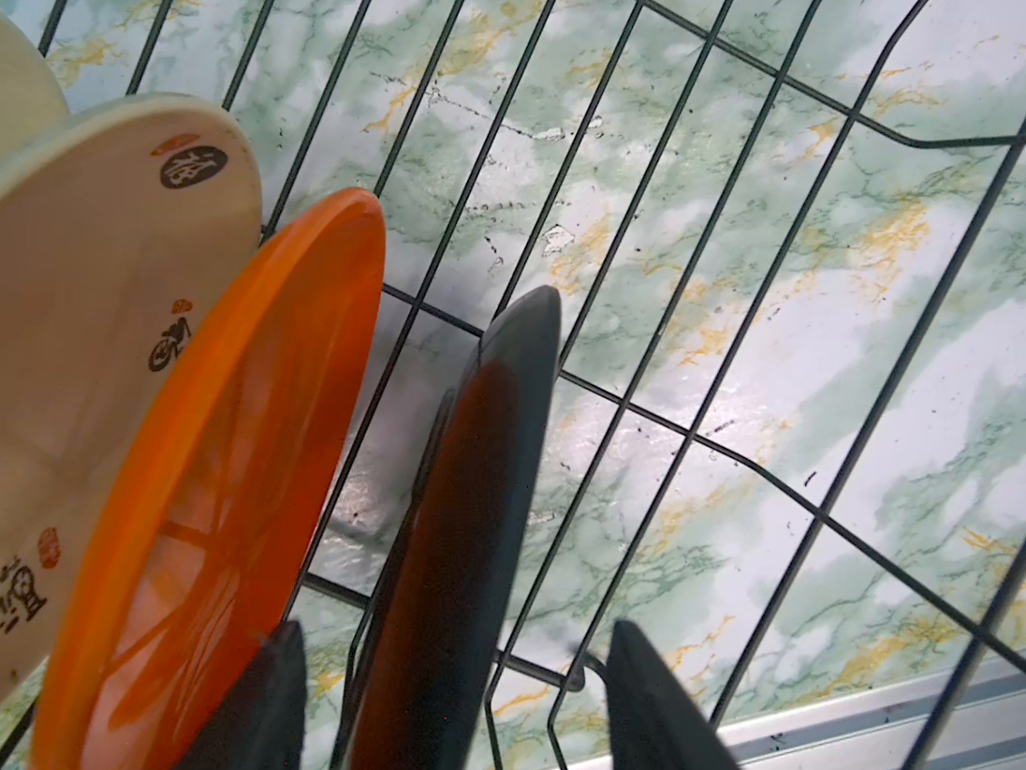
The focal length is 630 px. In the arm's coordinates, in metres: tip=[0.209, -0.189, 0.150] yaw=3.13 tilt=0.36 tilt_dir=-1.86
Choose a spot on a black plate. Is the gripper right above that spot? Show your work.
Black plate: at (410, 714)
Where the gripper would land: (447, 657)
Offset right in the image ≈ -0.006 m
Offset up in the image ≈ -0.009 m
Image right, in the arm's axes = (cos(yaw), sin(yaw)) = (cos(3.13), sin(3.13)) = (-1.000, 0.012)
Image up, in the arm's axes = (-sin(yaw), cos(yaw)) = (-0.012, -1.000)
Move = offset right * image right + offset up * image up = -0.006 * (-1.000, 0.012) + (-0.009) * (-0.012, -1.000) = (0.006, 0.009) m
Goal = tip + move = (0.209, -0.189) + (0.006, 0.009) = (0.215, -0.180) m
Length of the move = sqrt(0.006^2 + 0.009^2) = 0.011 m
Lined up (within 0.02 m)? 0.011 < 0.02, so yes
